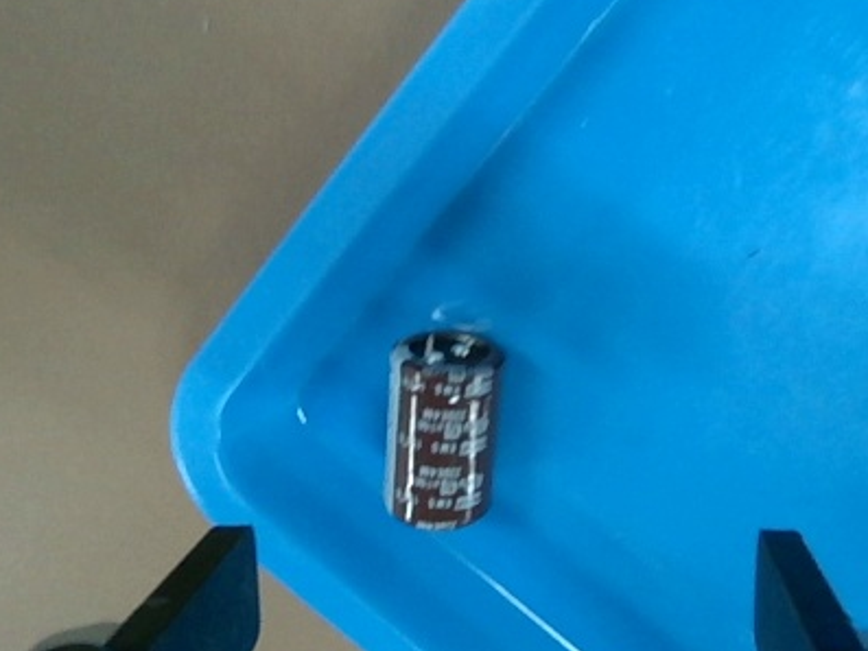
(1) What move in the plane perpendicular to the gripper's axis makes the tool tip face the capacitor head-on?
Solution: left: 18 millimetres, up: 28 millimetres
(2) From the tips of the fingers, how far forward along the approach axis is the capacitor?
Solution: ~49 millimetres
